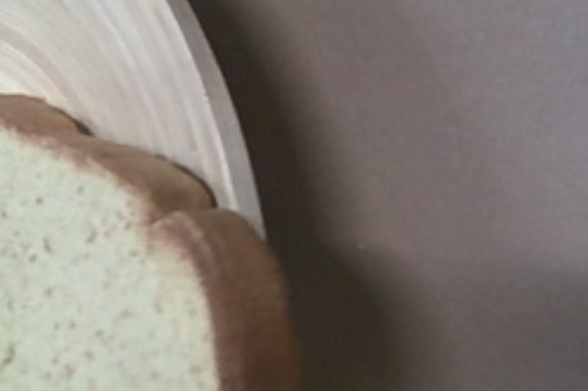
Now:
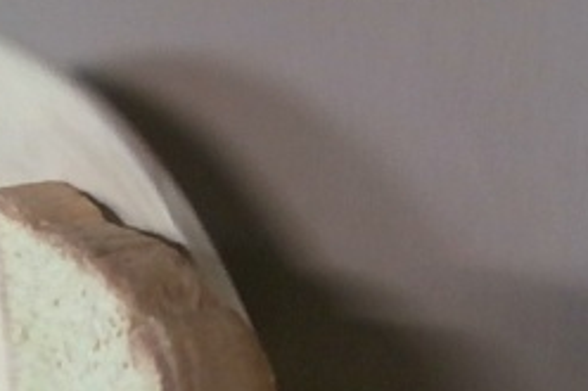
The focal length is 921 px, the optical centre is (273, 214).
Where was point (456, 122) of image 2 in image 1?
out of view
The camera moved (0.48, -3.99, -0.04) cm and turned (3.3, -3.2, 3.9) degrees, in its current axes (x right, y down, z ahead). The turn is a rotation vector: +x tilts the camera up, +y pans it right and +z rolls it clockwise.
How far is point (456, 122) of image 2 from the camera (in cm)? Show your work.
Match in image 1: out of view, so can't triangulate
Depth by eye ≈ 21.2 cm
